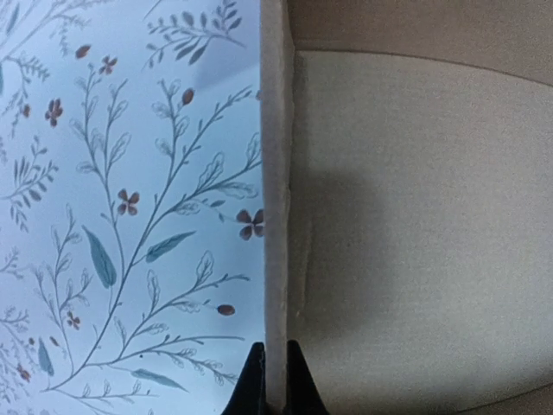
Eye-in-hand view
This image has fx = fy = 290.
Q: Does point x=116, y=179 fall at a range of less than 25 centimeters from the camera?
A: Yes
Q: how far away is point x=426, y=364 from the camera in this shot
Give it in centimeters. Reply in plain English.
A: I'd say 11.1 centimeters.
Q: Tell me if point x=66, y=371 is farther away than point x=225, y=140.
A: Yes
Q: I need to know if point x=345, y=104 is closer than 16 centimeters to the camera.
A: Yes
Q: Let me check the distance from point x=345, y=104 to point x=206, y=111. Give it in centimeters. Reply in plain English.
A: Looks like 6.0 centimeters.
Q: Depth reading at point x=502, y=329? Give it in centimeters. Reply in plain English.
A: Depth: 10.8 centimeters.
